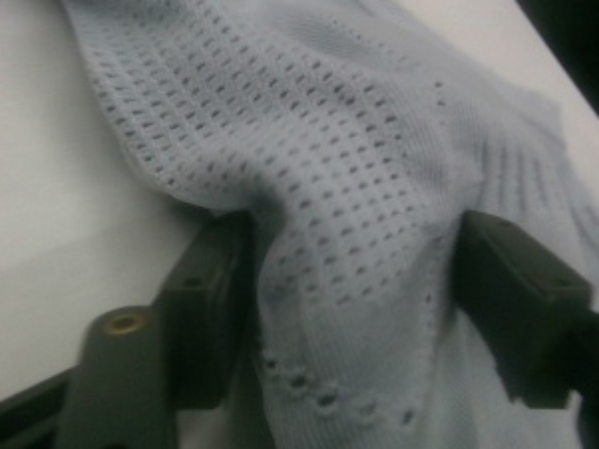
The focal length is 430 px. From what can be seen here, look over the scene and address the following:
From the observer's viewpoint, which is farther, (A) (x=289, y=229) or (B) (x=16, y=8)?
(B) (x=16, y=8)

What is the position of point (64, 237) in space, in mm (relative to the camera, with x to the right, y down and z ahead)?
(-49, 3, 92)

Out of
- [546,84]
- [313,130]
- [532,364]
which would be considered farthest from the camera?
[546,84]

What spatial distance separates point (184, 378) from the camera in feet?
0.24

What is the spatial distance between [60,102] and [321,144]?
64 millimetres

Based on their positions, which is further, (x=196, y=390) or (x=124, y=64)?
(x=124, y=64)

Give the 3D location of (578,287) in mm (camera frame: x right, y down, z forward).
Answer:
(46, 10, 70)

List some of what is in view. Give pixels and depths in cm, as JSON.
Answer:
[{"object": "perforated knit", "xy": [321, 108], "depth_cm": 9.5}]

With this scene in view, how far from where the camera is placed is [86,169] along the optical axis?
10.1 centimetres

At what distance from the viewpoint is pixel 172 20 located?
0.10m

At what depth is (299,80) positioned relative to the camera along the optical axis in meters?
0.10

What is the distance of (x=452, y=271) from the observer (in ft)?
0.32

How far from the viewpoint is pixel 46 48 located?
0.11 metres

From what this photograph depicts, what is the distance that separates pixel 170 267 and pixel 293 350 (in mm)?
33

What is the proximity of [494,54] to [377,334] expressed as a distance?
0.28m

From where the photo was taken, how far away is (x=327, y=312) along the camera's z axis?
82 millimetres

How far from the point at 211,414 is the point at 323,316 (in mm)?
28

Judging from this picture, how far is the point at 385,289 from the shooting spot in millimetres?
84
